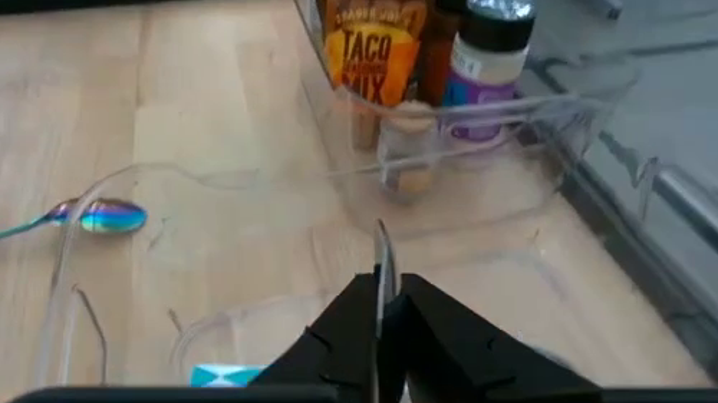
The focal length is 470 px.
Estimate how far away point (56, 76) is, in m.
0.42
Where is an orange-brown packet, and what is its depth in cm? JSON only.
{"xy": [372, 7], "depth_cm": 29.1}
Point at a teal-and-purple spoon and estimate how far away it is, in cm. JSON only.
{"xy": [114, 215], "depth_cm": 29.6}
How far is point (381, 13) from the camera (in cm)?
29.2
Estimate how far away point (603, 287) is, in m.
0.28
